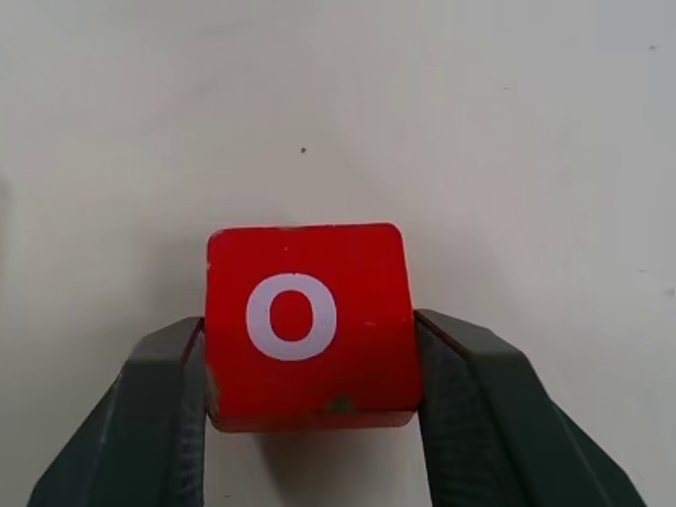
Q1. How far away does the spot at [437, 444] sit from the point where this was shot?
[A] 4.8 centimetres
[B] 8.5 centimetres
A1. [B] 8.5 centimetres

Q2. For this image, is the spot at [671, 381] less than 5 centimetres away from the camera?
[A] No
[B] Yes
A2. [A] No

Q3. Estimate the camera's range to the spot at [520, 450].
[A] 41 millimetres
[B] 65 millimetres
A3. [B] 65 millimetres

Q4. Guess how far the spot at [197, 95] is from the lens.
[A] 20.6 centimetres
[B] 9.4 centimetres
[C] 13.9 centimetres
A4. [C] 13.9 centimetres

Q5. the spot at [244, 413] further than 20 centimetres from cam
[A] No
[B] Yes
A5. [A] No

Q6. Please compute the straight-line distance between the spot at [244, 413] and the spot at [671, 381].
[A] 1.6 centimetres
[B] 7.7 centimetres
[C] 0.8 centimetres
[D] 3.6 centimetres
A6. [B] 7.7 centimetres

